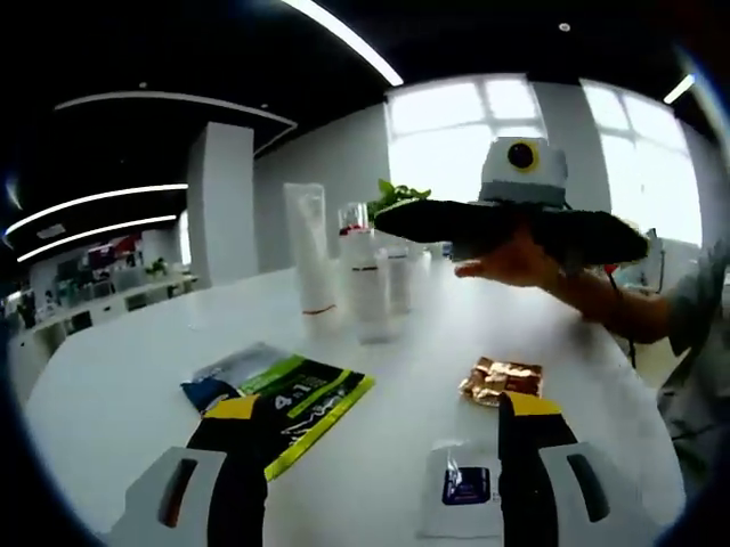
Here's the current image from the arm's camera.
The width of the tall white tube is 4.0 centimeters.
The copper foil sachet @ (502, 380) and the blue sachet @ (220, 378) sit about 24.2 centimeters from each other.
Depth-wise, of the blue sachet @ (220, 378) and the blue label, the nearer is the blue label.
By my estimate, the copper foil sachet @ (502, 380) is 15.6 centimeters from the camera.
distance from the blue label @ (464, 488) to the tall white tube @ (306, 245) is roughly 26.6 centimeters
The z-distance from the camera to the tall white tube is 26.7 centimeters.
